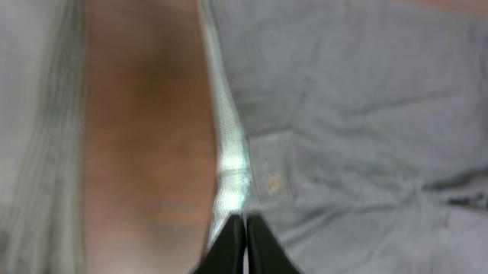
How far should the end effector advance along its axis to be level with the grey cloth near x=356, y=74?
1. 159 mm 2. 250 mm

2. 250 mm

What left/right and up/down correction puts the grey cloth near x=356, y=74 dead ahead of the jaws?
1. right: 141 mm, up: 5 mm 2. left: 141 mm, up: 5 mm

1. right: 141 mm, up: 5 mm

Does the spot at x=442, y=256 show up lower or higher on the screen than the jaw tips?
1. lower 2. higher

1. lower

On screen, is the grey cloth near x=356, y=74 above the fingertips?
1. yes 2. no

1. yes

